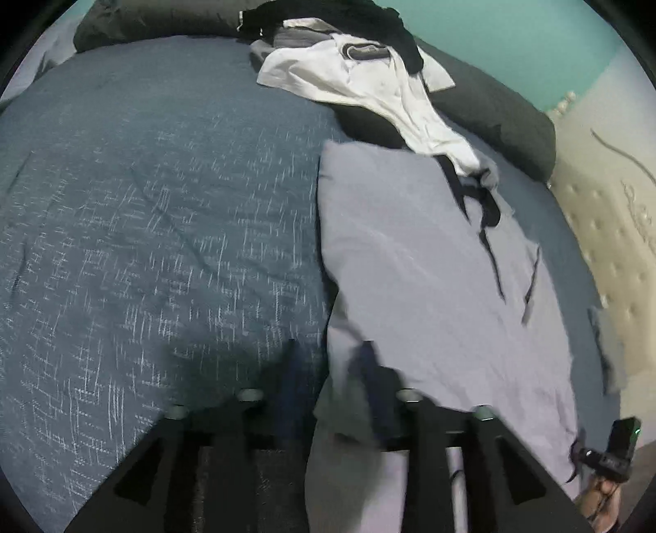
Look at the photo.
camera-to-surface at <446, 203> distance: 10.3 in.
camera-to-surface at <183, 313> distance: 5.0 in.
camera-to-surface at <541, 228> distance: 20.4 in.
